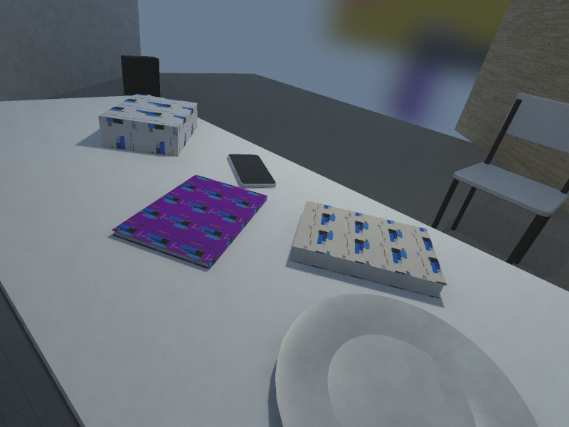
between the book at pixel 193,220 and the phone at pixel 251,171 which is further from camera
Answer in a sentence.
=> The phone, it's more distant.
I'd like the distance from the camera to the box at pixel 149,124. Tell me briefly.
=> Depth: 0.648 meters.
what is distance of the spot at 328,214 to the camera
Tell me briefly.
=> Close to 0.525 meters.
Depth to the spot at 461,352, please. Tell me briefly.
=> 0.343 meters or so.
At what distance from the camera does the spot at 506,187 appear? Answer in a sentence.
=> I'd estimate 1.560 meters.
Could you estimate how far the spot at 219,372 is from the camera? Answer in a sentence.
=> I'd say 0.294 meters.
